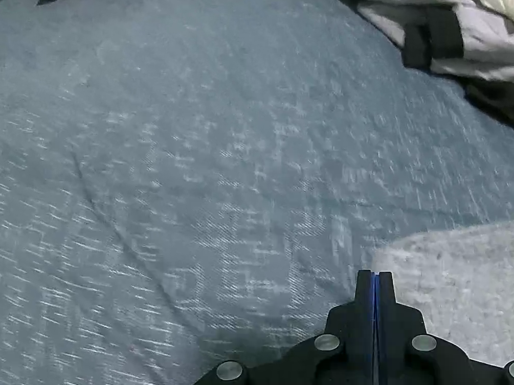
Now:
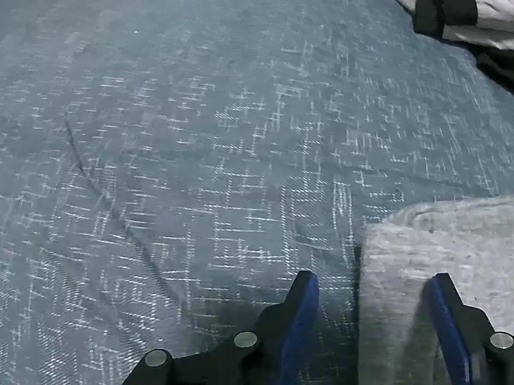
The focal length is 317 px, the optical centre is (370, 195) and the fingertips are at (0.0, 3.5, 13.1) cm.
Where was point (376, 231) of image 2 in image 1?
[387, 255]
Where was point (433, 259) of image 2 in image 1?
[439, 283]
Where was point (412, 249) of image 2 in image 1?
[420, 273]
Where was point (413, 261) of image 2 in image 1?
[421, 285]
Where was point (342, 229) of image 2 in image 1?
[342, 260]
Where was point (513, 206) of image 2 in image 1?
[503, 231]
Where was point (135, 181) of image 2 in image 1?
[145, 216]
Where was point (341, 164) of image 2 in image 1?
[339, 199]
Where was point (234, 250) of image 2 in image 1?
[242, 281]
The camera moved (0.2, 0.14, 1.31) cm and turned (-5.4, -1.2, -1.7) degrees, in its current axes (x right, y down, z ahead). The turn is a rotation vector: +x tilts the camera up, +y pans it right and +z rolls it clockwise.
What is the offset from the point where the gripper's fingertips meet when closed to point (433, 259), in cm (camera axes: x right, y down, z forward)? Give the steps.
Same point in image 1: (439, 283)
Lens distortion: small
Corrected for the turn = (439, 283) rotated by (5.4, 1.2, 1.7) degrees = (442, 254)
Shift in x = 442 - 433 = 9 px, too small to triangulate
Depth by eye ≈ 15.4 cm
Right of the camera ≈ 3.2 cm
Down from the camera ≈ 3.2 cm
Offset = (right, down, depth) - fingertips = (3.2, 3.2, 15.4) - (0.0, 3.5, 13.1) = (3.2, -0.3, 2.3) cm
Between the fingers? no
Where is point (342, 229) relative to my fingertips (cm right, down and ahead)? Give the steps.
Same point in image 1: (342, 260)
Lens distortion: small
Corrected for the turn = (342, 260) rotated by (5.4, 1.2, 1.7) degrees = (348, 229)
Shift in x = 348 - 342 = 6 px, too small to triangulate
Depth by eye ≈ 17.0 cm
Right of the camera = (x - centre x) × depth / focal length = (342 - 370) × 17.0 / 317 = -1.5 cm
Down from the camera = (y - centre y) × depth / focal length = (229 - 195) × 17.0 / 317 = 1.8 cm
Offset = (right, down, depth) - fingertips = (-1.5, 1.8, 17.0) - (0.0, 3.5, 13.1) = (-1.5, -1.7, 3.9) cm
Between the fingers? no
